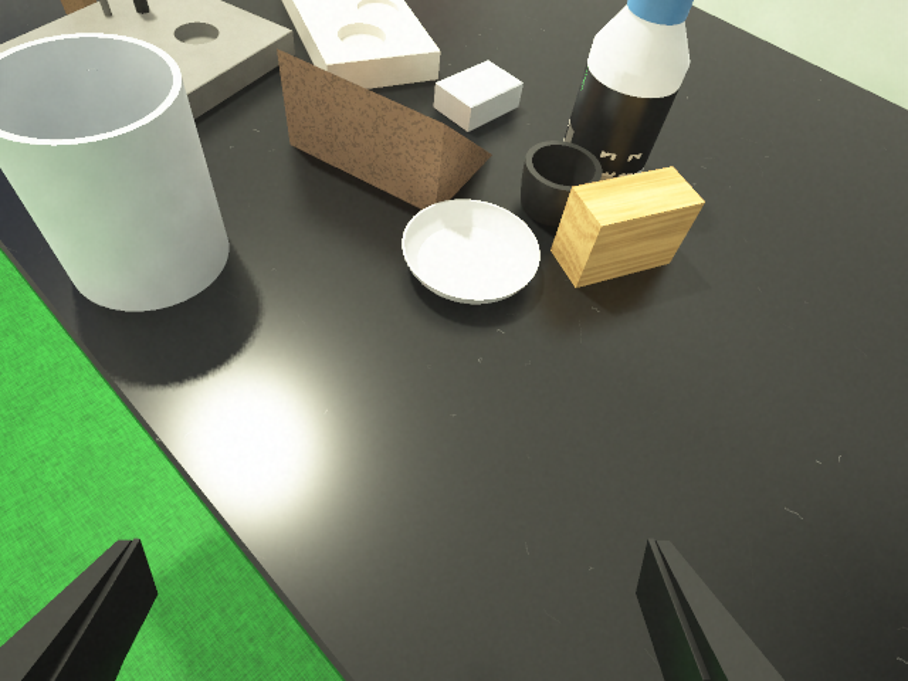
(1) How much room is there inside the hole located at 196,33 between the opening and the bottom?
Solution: 0.9 cm.
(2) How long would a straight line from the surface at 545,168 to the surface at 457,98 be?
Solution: 7.6 cm.
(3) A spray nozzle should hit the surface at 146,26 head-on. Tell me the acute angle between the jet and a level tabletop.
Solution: 90 deg.
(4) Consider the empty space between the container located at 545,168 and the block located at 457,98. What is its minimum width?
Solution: 5.8 cm.
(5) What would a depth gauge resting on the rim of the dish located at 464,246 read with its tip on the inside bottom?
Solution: 1.2 cm.
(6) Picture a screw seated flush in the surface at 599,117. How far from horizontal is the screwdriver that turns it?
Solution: 0 deg.
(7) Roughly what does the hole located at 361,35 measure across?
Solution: 3.2 cm.
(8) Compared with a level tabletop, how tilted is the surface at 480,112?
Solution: 89 deg.
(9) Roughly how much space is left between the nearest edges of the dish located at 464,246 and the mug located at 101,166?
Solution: 8.7 cm.
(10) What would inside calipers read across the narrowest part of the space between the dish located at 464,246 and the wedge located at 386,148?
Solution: 0.5 cm.
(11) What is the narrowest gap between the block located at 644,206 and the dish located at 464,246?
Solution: 1.3 cm.
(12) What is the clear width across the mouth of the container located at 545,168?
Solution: 3.5 cm.
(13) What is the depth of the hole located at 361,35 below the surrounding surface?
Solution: 0.7 cm.
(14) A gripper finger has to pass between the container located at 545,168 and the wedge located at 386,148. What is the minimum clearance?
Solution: 2.9 cm.
